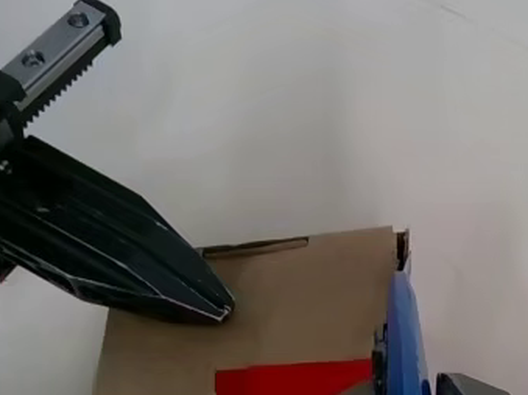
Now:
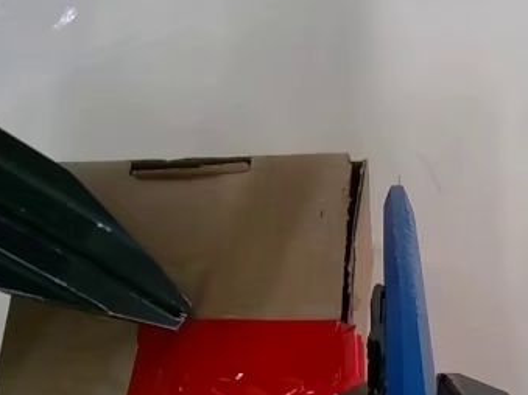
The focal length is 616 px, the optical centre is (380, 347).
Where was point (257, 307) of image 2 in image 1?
[313, 353]
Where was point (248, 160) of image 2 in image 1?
[306, 238]
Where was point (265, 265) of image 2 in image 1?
[319, 319]
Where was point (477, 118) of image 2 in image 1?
[491, 223]
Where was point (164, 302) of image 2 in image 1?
moved
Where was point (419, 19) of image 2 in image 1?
[437, 150]
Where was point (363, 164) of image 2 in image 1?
[406, 233]
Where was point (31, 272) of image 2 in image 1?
moved
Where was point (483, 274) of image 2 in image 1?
[506, 349]
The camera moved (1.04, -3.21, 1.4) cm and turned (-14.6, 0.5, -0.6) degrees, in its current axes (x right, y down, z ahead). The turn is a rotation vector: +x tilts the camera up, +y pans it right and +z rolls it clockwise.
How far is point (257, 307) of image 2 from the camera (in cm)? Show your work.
Same point in image 1: (313, 353)
Lens distortion: small
Corrected for the turn = (313, 353) rotated by (14.6, -0.5, 0.6) degrees = (306, 192)
Disparity in y = 192 - 307 = -115 px
Pixels from centre = 192 - 347 = -155 px
Depth = (focal length * move down - pixels from centre * move ahead) / disparity = (616 * (-3.21) - (-155) * 1.4) / (-115) = (-1977.36 - (-217)) / (-115) = -1760.36 / (-115) = 15.3 cm
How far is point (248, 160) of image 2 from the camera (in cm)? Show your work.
Same point in image 1: (306, 238)
Lens distortion: small
Corrected for the turn = (306, 238) rotated by (14.6, -0.5, 0.6) degrees = (296, 63)
Disparity in y = 63 - 160 = -97 px
Pixels from centre = 63 - 347 = -284 px
Depth = (focal length * move down - pixels from centre * move ahead) / disparity = (616 * (-3.21) - (-284) * 1.4) / (-97) = (-1977.36 - (-397.6)) / (-97) = -1579.76 / (-97) = 16.3 cm
